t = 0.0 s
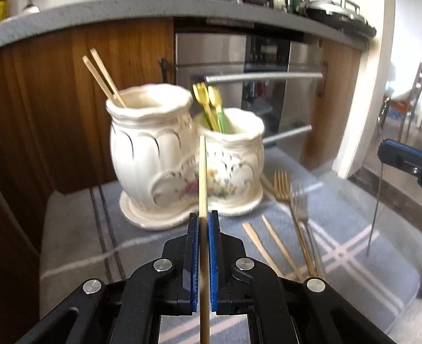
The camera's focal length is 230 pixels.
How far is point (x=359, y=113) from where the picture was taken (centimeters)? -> 103.3 cm
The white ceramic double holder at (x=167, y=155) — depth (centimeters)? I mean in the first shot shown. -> 20.6 cm
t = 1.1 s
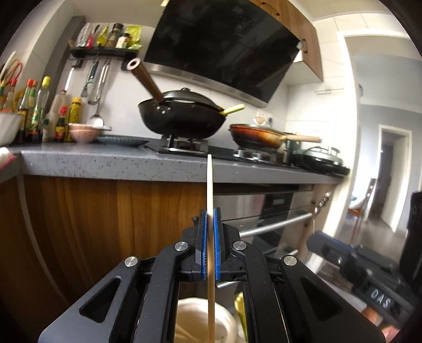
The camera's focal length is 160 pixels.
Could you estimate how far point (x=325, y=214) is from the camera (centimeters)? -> 91.1 cm
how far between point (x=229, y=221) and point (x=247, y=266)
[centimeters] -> 40.7 cm
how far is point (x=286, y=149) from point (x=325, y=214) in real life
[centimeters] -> 55.2 cm
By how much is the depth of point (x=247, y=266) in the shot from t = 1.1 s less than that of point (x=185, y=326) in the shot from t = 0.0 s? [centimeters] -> 11.2 cm
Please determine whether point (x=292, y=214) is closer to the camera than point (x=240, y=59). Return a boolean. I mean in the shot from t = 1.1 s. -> true
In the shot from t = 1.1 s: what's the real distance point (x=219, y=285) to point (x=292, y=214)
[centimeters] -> 42.3 cm
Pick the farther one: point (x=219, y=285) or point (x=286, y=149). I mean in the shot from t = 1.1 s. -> point (x=286, y=149)
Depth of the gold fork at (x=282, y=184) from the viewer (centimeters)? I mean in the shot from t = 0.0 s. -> 34.2 cm
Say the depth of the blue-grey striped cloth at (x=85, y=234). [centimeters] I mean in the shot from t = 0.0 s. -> 25.2 cm
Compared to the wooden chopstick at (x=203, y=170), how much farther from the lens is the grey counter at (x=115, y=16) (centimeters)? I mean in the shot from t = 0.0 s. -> 16.5 cm
